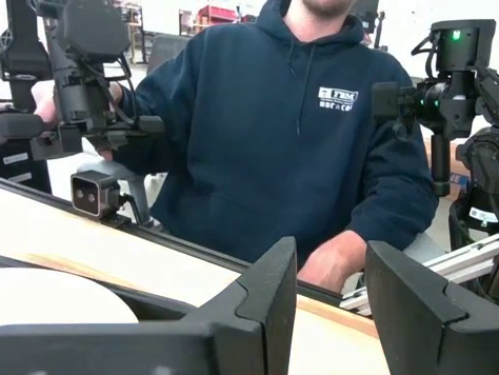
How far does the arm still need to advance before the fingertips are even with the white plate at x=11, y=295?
About 5 inches
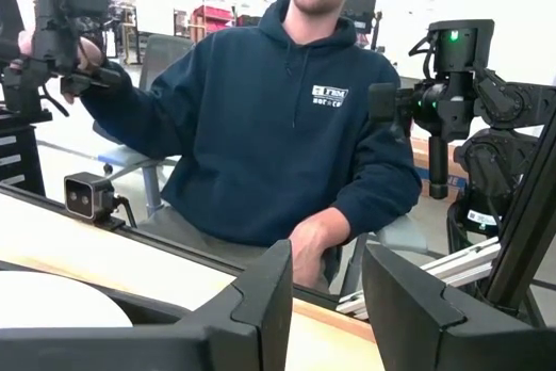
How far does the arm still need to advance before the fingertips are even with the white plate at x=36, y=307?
About 5 inches
